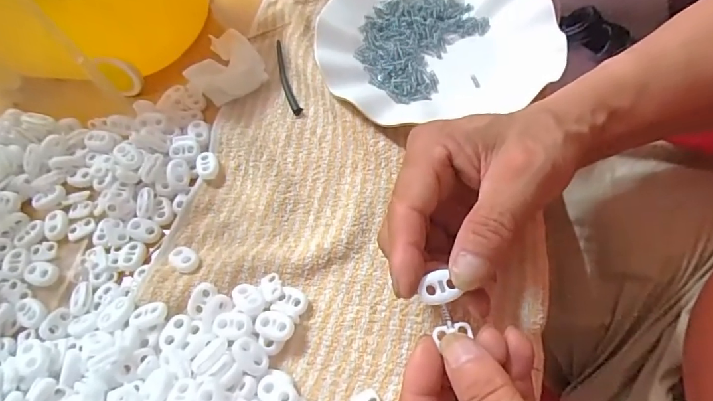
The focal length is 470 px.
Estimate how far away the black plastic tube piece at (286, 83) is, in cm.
37.7
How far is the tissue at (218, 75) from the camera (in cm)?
37.7
